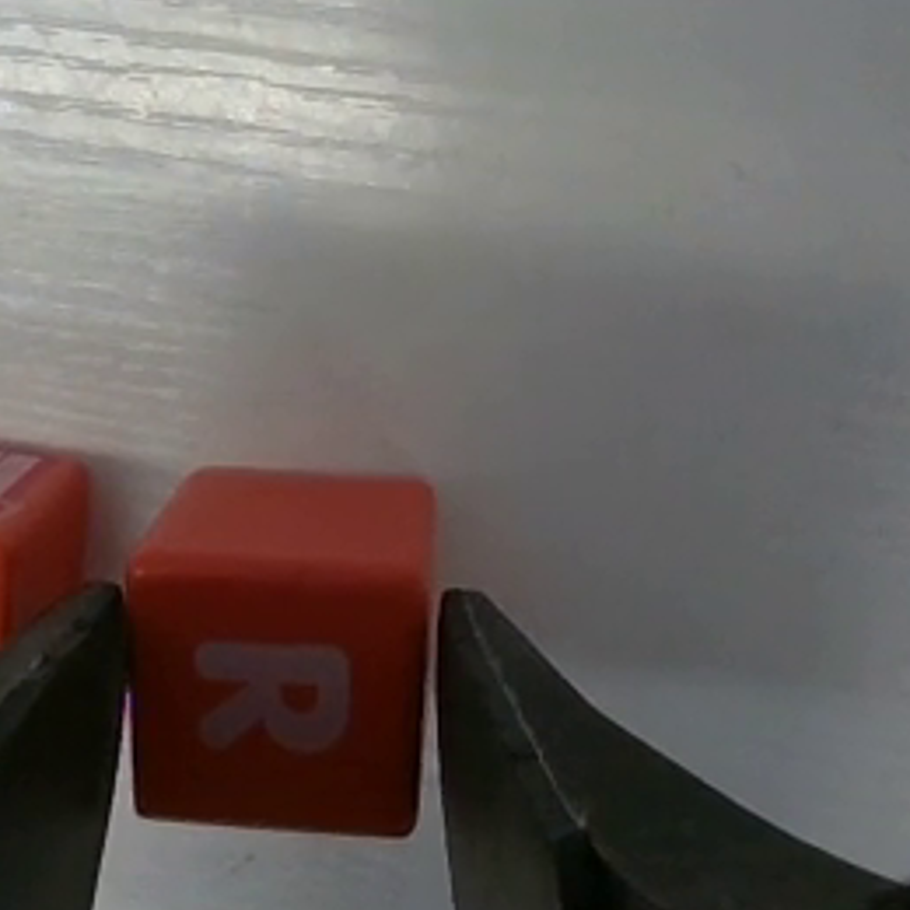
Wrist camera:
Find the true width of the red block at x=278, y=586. 1.2 inches
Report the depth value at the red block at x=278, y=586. 5.4 inches
